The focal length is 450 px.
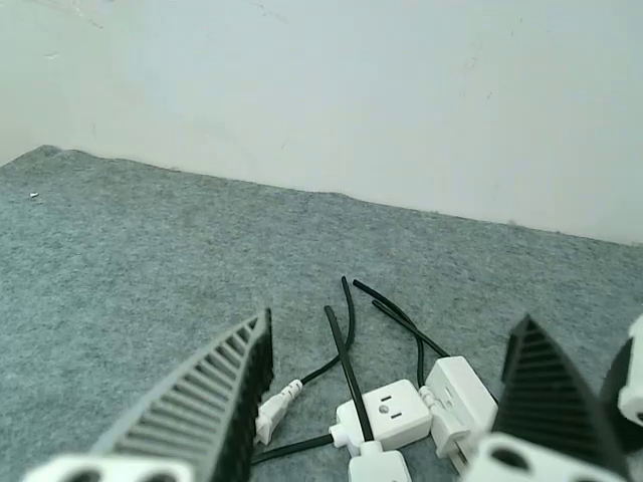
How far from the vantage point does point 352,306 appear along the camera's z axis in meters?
0.306

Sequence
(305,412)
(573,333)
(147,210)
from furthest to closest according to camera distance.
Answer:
(147,210) → (573,333) → (305,412)

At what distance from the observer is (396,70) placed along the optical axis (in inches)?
15.45

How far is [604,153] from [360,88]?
0.716ft

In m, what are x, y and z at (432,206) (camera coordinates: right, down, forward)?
(0.113, -0.037, 0.448)

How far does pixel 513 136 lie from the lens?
15.76 inches

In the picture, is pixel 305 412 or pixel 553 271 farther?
pixel 553 271

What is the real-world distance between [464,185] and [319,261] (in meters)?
0.179

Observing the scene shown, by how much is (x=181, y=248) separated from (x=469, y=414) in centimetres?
23.2

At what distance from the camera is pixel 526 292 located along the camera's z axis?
32.8cm

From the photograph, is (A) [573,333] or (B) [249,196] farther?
(B) [249,196]

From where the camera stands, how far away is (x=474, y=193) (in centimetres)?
43.4

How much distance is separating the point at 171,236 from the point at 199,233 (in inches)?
0.85

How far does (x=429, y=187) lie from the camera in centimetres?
44.2

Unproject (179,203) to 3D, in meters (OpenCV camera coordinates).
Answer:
(-0.121, -0.036, 0.395)

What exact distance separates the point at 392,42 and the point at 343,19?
0.150 feet

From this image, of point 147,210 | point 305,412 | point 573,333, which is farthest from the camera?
point 147,210

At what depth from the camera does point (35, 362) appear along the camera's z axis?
26.8 centimetres

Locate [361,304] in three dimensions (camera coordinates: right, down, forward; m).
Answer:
(0.029, 0.042, 0.313)

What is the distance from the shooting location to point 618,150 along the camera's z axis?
387 mm

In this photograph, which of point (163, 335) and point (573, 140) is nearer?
point (163, 335)

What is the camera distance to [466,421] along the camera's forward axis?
0.225 metres

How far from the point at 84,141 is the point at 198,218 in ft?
0.825
